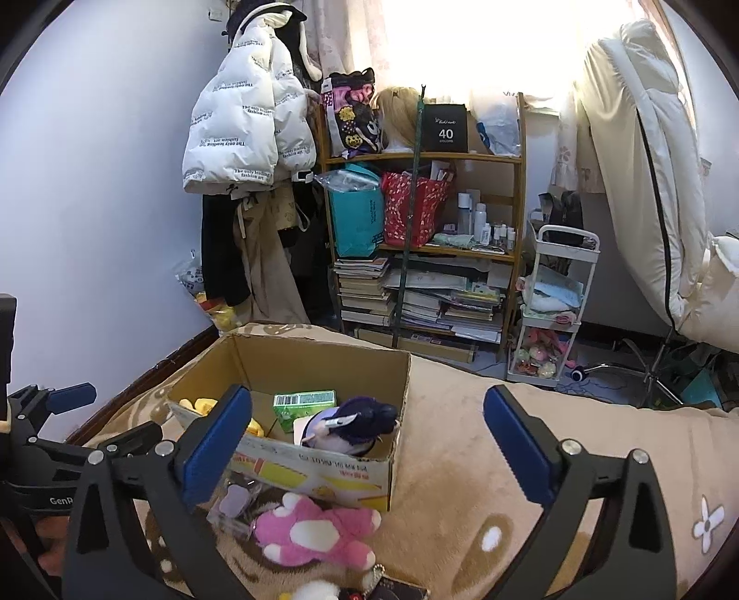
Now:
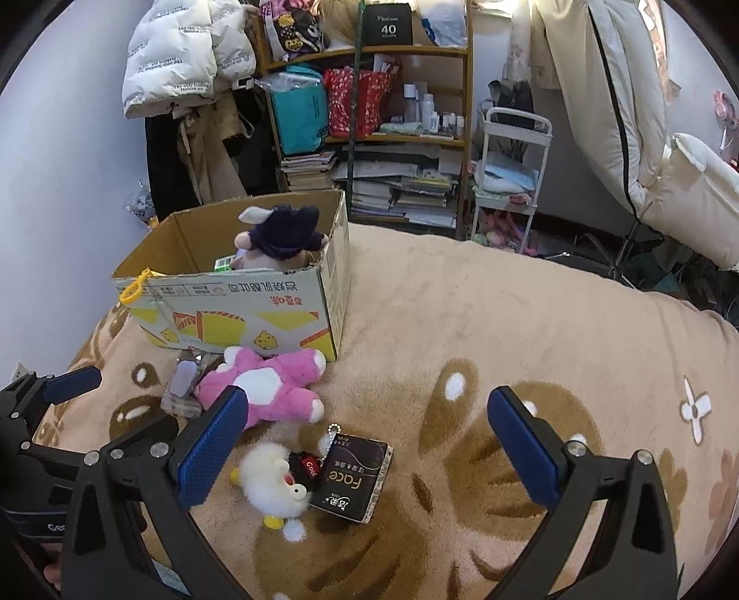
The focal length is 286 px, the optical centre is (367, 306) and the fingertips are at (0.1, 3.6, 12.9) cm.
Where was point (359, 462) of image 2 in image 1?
out of view
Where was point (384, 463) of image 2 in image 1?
out of view
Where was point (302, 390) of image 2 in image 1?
[358, 544]
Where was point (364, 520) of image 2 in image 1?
out of view
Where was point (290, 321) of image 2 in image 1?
[352, 486]
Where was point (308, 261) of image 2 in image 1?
[379, 448]
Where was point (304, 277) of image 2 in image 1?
[376, 465]
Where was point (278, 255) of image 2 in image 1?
[352, 441]
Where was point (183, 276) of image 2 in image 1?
[250, 435]
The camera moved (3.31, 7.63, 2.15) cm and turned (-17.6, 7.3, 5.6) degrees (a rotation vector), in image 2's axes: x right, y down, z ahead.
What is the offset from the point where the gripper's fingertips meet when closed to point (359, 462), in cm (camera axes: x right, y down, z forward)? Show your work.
In image 1: out of view, so can't triangulate
Depth ≈ 18.6 cm
Right of the camera ≈ -0.6 cm
Down from the camera ≈ 11.4 cm
Offset = (right, down, depth) - fingertips = (-0.6, 11.4, 18.6) - (0.1, 3.6, 12.9) = (-0.7, 7.8, 5.7) cm
Between the fingers? no
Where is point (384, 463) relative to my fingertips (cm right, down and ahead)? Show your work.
In image 1: out of view, so can't triangulate
Depth ≈ 18.8 cm
Right of the camera ≈ 1.2 cm
Down from the camera ≈ 11.6 cm
Offset = (right, down, depth) - fingertips = (1.2, 11.6, 18.8) - (0.1, 3.6, 12.9) = (1.1, 8.0, 5.9) cm
Between the fingers? no
